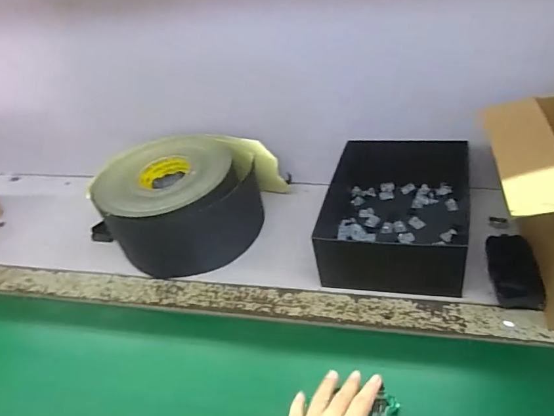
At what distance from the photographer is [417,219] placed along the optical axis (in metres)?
0.648

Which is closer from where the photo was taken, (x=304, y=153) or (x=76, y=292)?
(x=76, y=292)

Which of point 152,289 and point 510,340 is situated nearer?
point 510,340

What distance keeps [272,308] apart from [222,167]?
228 millimetres

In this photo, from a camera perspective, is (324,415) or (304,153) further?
(304,153)

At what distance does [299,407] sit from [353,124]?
442 millimetres

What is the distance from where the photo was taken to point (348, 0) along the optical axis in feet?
2.080

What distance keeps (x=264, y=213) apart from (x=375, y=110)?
0.793ft

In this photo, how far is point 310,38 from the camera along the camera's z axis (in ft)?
2.267

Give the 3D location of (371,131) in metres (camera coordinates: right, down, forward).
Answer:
(0.151, -0.117, 0.688)

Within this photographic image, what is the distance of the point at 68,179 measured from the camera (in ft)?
3.175

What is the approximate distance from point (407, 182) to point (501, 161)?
276 mm

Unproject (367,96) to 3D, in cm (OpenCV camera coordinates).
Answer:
(14.0, -16.4, 67.1)

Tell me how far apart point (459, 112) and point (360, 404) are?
442 mm

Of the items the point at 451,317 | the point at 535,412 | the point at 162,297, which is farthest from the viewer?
the point at 162,297

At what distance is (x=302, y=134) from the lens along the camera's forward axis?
75.1 centimetres

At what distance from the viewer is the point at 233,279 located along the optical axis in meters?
0.632

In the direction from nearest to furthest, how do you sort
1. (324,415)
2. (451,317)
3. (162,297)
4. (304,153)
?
(324,415) → (451,317) → (162,297) → (304,153)

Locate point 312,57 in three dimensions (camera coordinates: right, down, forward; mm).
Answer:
(60, -226, 700)

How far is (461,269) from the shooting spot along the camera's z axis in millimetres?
501

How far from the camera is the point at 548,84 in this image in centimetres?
57.7

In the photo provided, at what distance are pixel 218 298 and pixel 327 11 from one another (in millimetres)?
430

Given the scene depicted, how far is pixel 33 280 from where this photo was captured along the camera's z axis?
2.327ft
